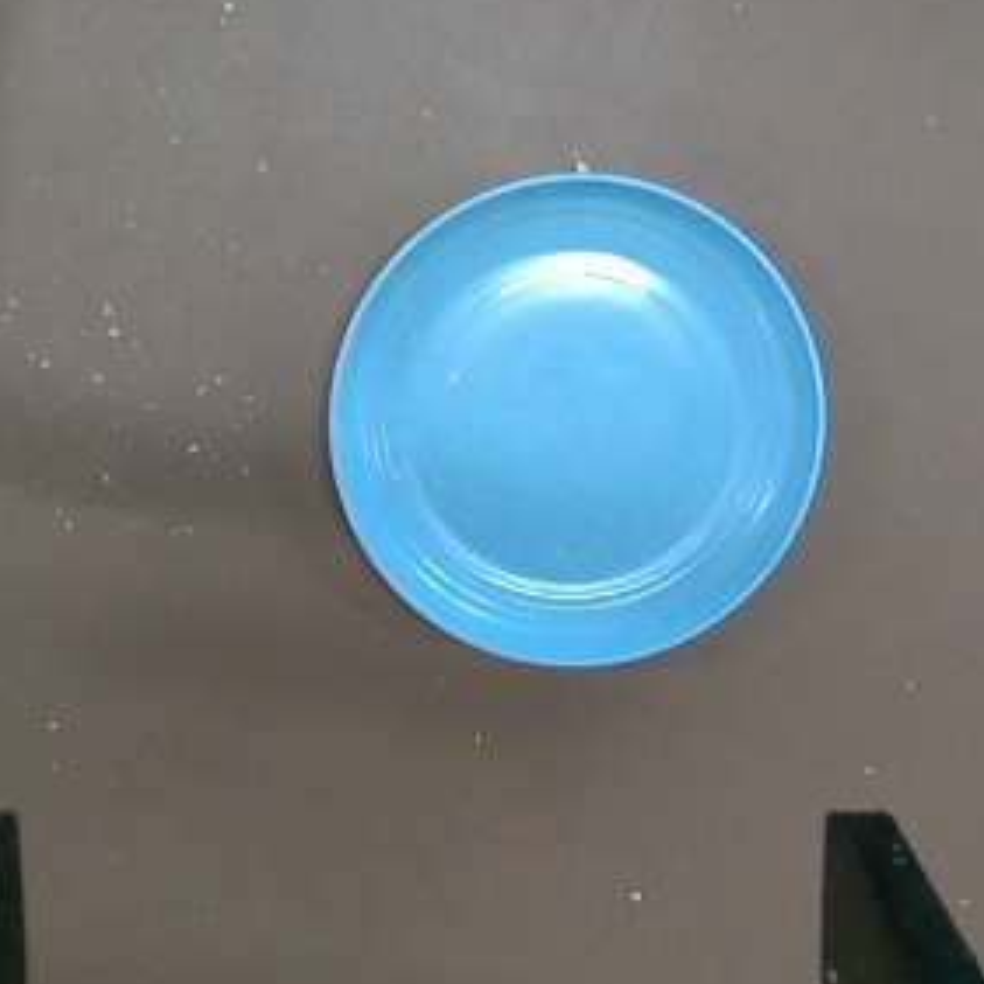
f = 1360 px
> Any idea how wide the blue plate at (576, 397) is (millimeters)? Digits only.
199
> Tell me how far into the scene the blue plate at (576, 397) sits, measured from the camera. (in millimeters) Digits only.
556
